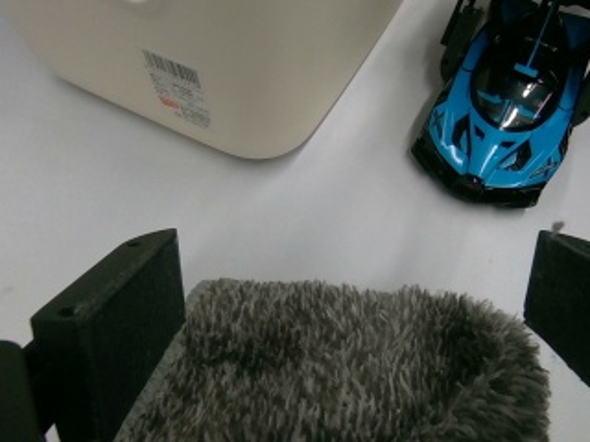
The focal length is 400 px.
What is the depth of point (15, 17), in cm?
18.5
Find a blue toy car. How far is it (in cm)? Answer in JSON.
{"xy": [491, 144], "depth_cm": 19.5}
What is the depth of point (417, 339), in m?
0.124
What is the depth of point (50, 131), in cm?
21.4
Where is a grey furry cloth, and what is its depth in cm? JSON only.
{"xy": [303, 361], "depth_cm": 12.0}
